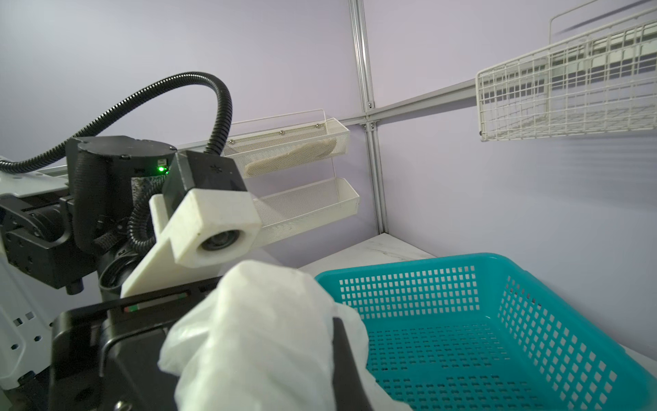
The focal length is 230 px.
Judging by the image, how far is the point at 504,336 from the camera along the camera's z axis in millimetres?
375

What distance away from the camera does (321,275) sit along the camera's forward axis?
46.2 cm

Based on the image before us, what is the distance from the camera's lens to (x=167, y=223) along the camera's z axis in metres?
0.099

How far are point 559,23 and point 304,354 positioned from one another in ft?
1.669

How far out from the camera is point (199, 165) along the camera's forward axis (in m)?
0.099

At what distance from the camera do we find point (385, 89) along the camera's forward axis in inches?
27.51

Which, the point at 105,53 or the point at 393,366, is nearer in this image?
the point at 393,366

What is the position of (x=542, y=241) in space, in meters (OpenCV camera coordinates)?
(0.393, 0.073, 0.416)

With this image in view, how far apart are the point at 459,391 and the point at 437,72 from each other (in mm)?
562

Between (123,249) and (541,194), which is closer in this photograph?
(123,249)

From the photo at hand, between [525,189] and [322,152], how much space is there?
0.430 m

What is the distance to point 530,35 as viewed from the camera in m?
0.360

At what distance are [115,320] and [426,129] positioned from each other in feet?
2.112

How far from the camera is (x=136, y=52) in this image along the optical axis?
53.8cm

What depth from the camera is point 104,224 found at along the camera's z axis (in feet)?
0.508

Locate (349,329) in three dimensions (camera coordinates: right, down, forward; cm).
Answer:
(1.0, 4.9, 9.1)

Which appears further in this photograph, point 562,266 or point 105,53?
point 105,53
